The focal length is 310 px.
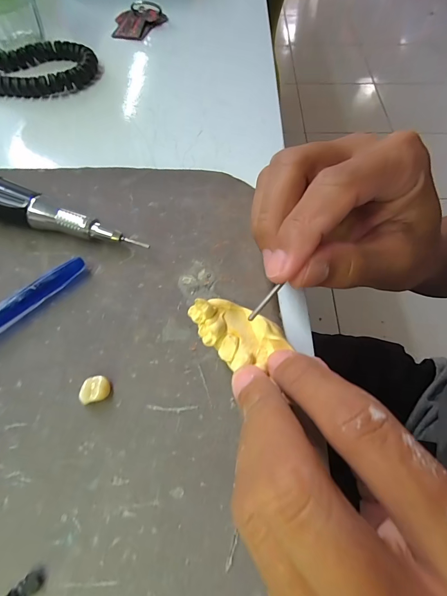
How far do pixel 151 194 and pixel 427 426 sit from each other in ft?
1.23

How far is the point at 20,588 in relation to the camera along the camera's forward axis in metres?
0.11

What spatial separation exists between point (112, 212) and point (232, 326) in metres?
0.11

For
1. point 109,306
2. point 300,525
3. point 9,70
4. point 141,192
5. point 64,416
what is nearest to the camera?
point 300,525

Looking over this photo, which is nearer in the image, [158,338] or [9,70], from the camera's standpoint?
[158,338]

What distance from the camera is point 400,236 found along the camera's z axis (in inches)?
5.62

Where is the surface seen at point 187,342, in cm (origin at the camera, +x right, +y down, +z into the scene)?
(-1.8, 2.1, 15.3)

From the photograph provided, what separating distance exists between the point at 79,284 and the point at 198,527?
0.12 m

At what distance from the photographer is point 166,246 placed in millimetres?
178

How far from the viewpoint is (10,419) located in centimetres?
13.5

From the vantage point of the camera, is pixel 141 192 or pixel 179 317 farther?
pixel 141 192

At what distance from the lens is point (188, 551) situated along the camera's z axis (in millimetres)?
120

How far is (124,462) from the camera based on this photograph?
131 millimetres

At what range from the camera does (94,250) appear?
0.571 feet

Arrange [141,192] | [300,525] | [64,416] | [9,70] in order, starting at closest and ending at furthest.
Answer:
[300,525], [64,416], [141,192], [9,70]

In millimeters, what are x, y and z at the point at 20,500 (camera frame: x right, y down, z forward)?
(-80, 78, 124)

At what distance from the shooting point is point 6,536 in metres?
0.12

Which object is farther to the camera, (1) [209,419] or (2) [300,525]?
(1) [209,419]

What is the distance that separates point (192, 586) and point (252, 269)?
0.13 metres

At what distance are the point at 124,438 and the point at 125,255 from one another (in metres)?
0.09

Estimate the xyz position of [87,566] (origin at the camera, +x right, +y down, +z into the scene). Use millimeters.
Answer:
(-49, 95, 117)

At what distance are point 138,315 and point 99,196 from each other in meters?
0.09

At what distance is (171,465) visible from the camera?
13.1 cm
